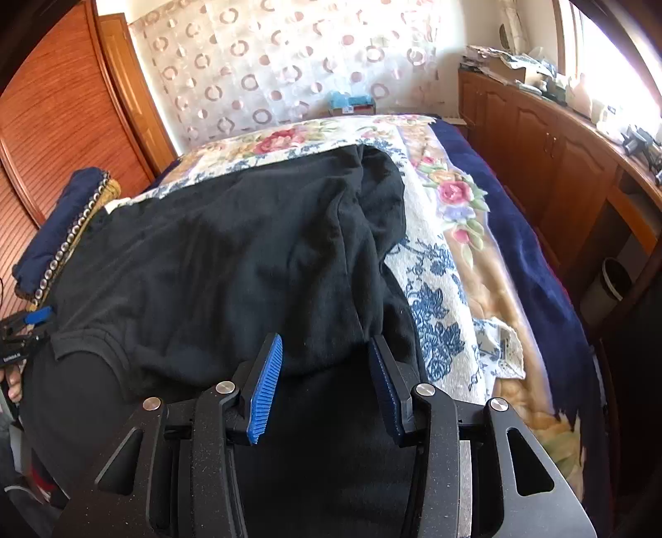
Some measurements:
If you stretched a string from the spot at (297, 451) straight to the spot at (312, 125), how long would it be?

1284 mm

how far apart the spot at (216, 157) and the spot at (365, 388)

1256 mm

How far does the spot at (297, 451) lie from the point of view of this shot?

88 mm

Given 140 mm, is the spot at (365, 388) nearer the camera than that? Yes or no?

yes

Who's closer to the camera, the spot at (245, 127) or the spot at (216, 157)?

the spot at (216, 157)

